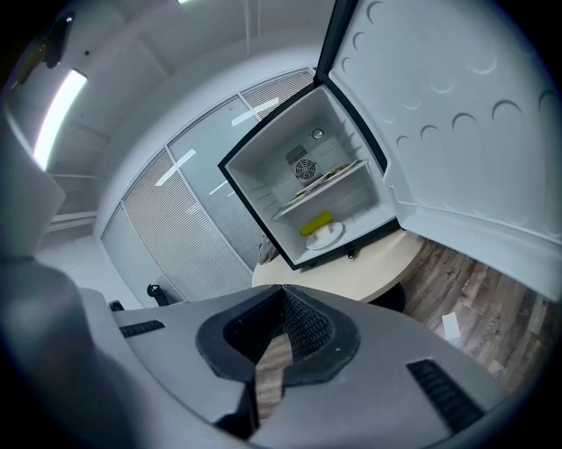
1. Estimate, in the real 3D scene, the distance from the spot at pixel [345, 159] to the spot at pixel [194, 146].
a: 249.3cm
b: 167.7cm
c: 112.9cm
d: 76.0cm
b
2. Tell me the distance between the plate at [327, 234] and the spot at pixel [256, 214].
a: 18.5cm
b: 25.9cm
b
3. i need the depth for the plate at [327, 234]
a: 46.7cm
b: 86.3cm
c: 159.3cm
a
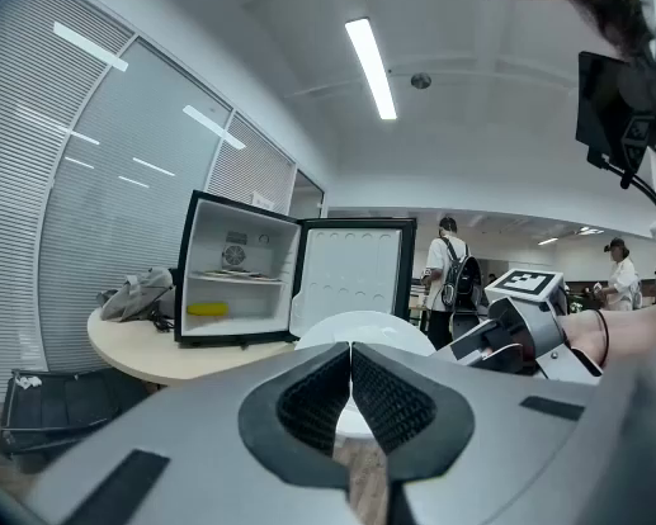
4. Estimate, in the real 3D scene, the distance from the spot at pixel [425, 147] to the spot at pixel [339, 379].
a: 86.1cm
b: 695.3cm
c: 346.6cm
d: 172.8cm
c
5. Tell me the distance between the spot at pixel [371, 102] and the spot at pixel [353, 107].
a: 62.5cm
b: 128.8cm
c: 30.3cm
c
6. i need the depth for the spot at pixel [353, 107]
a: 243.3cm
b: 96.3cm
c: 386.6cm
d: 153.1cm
a
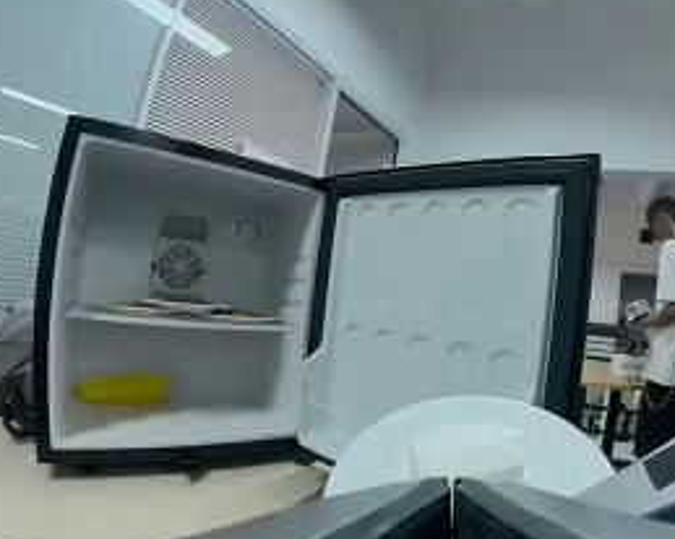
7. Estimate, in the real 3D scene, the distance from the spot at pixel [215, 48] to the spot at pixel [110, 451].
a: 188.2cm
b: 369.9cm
a
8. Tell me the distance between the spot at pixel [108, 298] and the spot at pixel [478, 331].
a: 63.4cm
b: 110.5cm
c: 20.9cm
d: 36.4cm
a
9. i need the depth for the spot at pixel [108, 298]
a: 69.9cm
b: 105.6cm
a
